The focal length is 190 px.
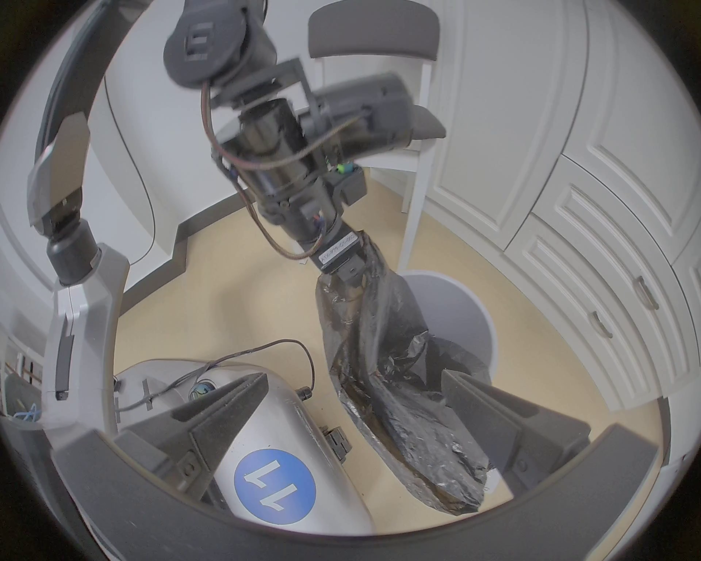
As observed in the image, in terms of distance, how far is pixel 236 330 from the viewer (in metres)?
0.521

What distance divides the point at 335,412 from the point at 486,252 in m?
0.718

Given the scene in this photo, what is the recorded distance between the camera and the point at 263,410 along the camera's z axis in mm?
199

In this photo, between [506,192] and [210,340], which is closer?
[506,192]

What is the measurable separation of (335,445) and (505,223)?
0.733 m

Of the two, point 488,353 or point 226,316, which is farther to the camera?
point 226,316

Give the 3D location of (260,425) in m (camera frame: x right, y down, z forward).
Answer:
(-0.111, 0.178, 0.183)

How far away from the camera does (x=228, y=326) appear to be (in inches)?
20.86

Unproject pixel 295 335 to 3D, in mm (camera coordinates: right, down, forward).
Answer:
(-153, 154, 509)

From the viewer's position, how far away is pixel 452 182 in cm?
58.2

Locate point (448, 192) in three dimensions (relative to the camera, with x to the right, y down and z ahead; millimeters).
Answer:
(368, -333, 624)

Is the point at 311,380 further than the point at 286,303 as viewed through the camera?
No

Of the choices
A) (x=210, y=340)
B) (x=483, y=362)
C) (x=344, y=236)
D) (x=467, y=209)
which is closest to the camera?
(x=344, y=236)

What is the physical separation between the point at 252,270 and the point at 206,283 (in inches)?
8.31

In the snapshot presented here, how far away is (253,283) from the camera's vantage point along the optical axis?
2.035ft

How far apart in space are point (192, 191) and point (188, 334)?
0.666 meters

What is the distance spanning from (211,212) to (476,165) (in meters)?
1.171

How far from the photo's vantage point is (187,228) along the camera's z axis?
0.785m

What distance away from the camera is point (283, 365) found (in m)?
0.460

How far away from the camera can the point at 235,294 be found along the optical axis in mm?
598

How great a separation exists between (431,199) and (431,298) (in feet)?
1.862

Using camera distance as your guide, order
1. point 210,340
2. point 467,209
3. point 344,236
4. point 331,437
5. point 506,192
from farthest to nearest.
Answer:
1. point 467,209
2. point 210,340
3. point 506,192
4. point 331,437
5. point 344,236

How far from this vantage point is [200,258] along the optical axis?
2.339 feet
